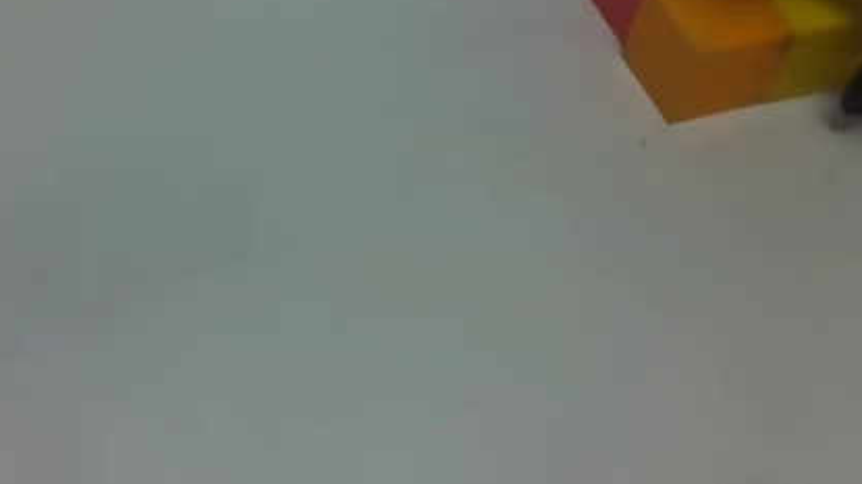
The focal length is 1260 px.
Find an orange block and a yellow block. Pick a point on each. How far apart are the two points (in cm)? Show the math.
Orange block: pixel (707, 42), depth ≈ 44.3 cm
Yellow block: pixel (831, 11), depth ≈ 45.1 cm
Gap across the image ≈ 4.8 cm
Depth gap = 45.1 − 44.3 = 0.8 cm
Total distance = √(gap across the image² + depth gap²) = √(4.8² + 0.8²) = 4.9 cm
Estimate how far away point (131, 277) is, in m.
0.421
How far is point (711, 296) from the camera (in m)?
0.424
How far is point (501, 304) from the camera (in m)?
0.420
